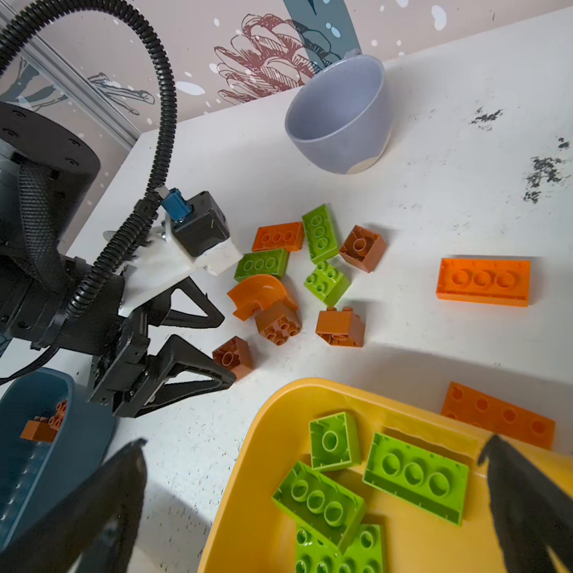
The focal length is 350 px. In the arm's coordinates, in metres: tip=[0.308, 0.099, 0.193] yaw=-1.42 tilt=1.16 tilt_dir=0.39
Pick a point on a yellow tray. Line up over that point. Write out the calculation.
Yellow tray: pixel (252, 536)
Spot straight below the gripper: (440, 498)
Offset right in the picture ≈ -0.128 m
Offset up in the picture ≈ -0.017 m
Picture right, in the arm's axes = (cos(yaw), sin(yaw)) = (cos(-1.42), sin(-1.42)) = (0.150, -0.989)
Picture up, in the arm's axes = (-sin(yaw), cos(yaw)) = (0.989, 0.150)
Move = offset right × picture right + offset up × picture up = -0.128 × (0.150, -0.989) + (-0.017) × (0.989, 0.150) = (-0.036, 0.124) m
Goal = tip + move = (0.308, 0.099) + (-0.036, 0.124) = (0.272, 0.223) m
Distance to move = √((-0.036)² + 0.124²) = 0.129 m
Lined up before moving (within 0.02 m)? 0.129 ≥ 0.02, so no
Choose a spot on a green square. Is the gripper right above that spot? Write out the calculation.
Green square: pixel (334, 429)
Spot straight below the gripper: (440, 498)
Offset right in the picture ≈ -0.068 m
Offset up in the picture ≈ 0.044 m
Picture right, in the arm's axes = (cos(yaw), sin(yaw)) = (cos(-1.42), sin(-1.42)) = (0.150, -0.989)
Picture up, in the arm's axes = (-sin(yaw), cos(yaw)) = (0.989, 0.150)
Move = offset right × picture right + offset up × picture up = -0.068 × (0.150, -0.989) + 0.044 × (0.989, 0.150) = (0.033, 0.074) m
Goal = tip + move = (0.308, 0.099) + (0.033, 0.074) = (0.341, 0.173) m
Distance to move = √(0.033² + 0.074²) = 0.081 m
Lined up (within 0.02 m)? 0.081 ≥ 0.02, so no
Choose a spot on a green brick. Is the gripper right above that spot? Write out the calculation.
Green brick: pixel (408, 472)
Spot straight below the gripper: (440, 498)
Offset right in the picture ≈ -0.018 m
Offset up in the picture ≈ 0.015 m
Picture right, in the arm's axes = (cos(yaw), sin(yaw)) = (cos(-1.42), sin(-1.42)) = (0.150, -0.989)
Picture up, in the arm's axes = (-sin(yaw), cos(yaw)) = (0.989, 0.150)
Move = offset right × picture right + offset up × picture up = -0.018 × (0.150, -0.989) + 0.015 × (0.989, 0.150) = (0.012, 0.020) m
Goal = tip + move = (0.308, 0.099) + (0.012, 0.020) = (0.320, 0.119) m
Distance to move = √(0.012² + 0.020²) = 0.023 m
Lined up (within 0.02 m)? 0.023 ≥ 0.02, so no
